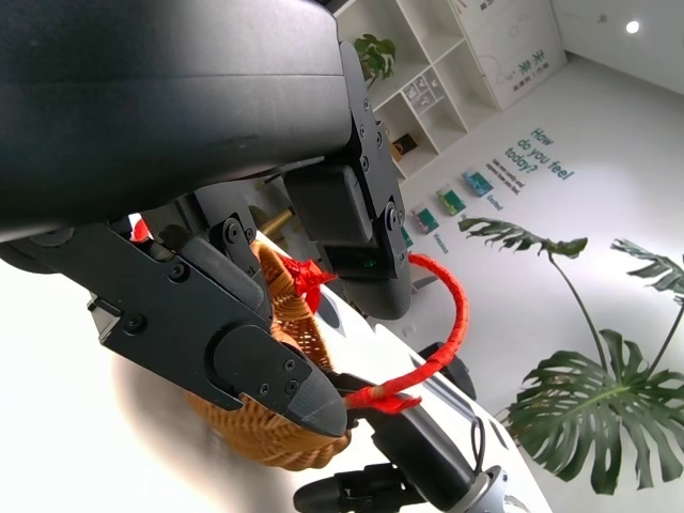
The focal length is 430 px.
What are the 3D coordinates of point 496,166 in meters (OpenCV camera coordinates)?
(1.132, -0.686, 3.222)

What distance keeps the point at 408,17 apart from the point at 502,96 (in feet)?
3.309

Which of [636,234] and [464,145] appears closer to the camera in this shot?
[636,234]

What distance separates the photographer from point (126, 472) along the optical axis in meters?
0.257

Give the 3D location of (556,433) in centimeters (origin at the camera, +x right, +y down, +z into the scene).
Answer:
(66.4, 56.6, 133.9)

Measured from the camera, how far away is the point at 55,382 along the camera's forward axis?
0.255 meters

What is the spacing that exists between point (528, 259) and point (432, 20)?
1.884 metres

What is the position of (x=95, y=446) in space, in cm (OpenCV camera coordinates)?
(-15.1, 11.4, 25.2)

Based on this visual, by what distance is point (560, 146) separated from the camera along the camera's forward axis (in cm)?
299.7

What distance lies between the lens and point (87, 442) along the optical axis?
24.9 cm

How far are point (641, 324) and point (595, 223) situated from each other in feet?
2.229

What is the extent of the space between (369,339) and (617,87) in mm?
3151

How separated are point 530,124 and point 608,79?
593 mm

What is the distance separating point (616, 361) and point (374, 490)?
4.723ft

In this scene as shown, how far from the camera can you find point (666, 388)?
55.51 inches

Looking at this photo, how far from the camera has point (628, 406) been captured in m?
1.399

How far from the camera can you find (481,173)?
326.8cm

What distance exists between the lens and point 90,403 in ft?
0.872

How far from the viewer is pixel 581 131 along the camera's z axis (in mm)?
2955
